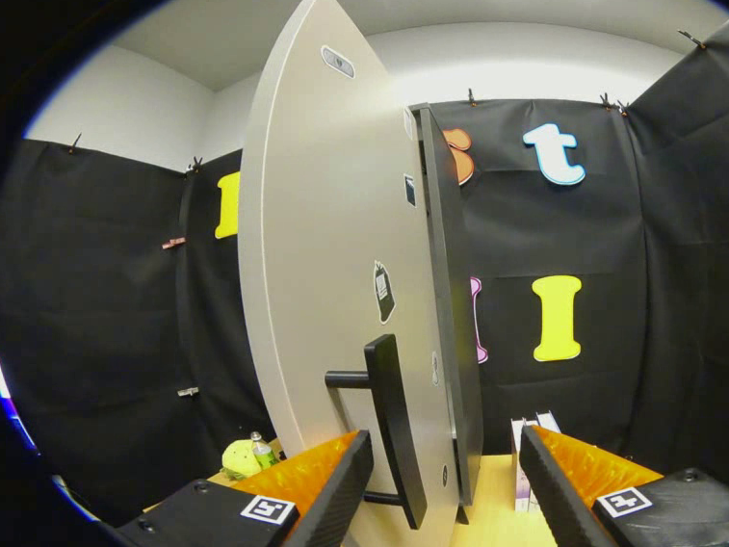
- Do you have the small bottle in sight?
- yep
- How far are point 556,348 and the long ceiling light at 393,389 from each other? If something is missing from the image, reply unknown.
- unknown
